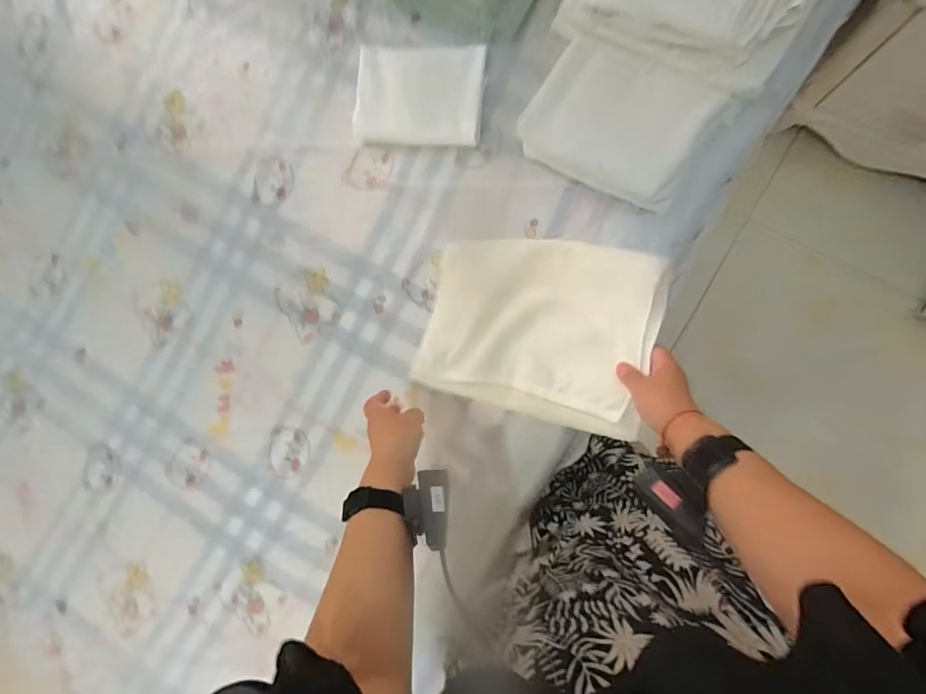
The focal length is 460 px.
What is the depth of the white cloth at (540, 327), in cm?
64.0
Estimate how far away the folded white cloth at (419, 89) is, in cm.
74.6
